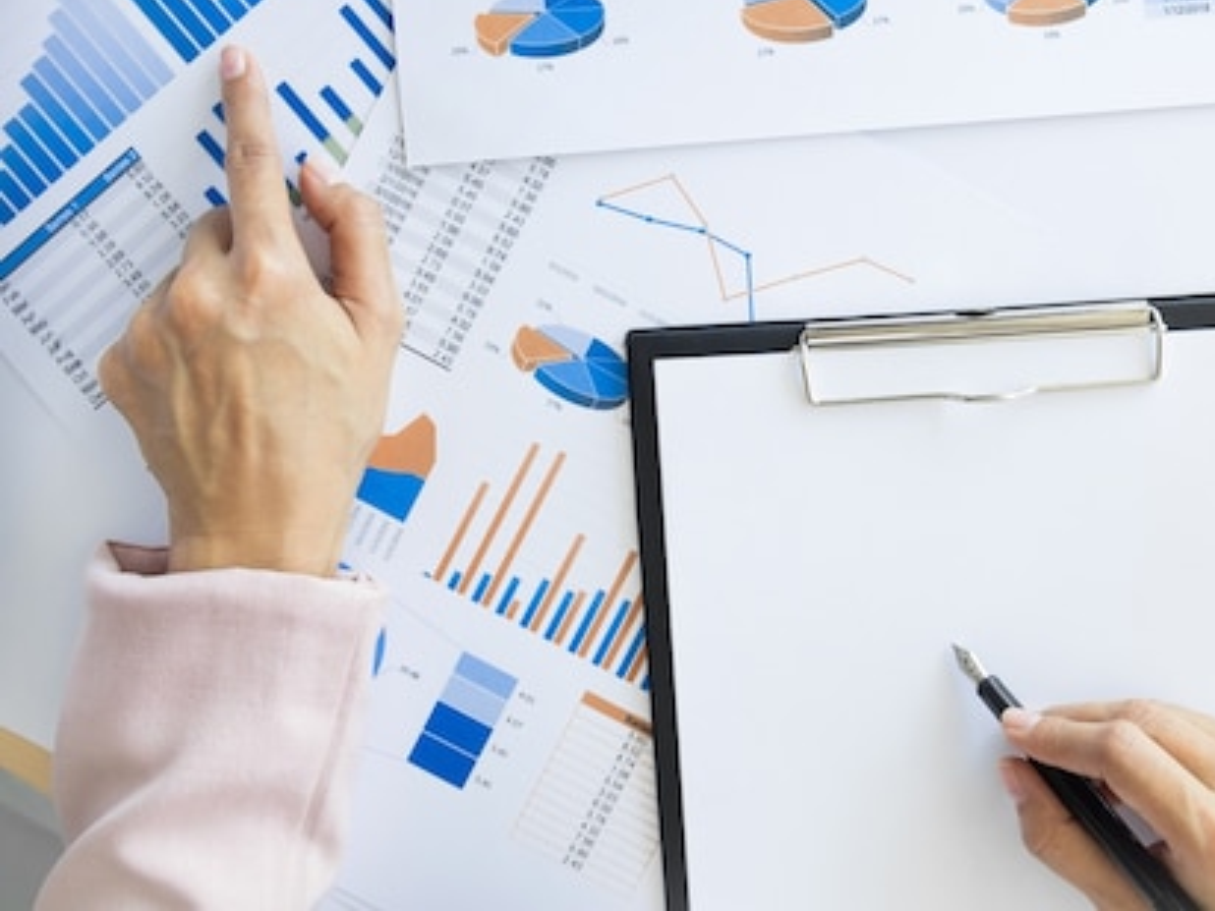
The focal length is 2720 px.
(1) Determine the length of the metal clip on clipboard at pixel (983, 355).
1) 62 millimetres
2) 114 millimetres
Solution: 2
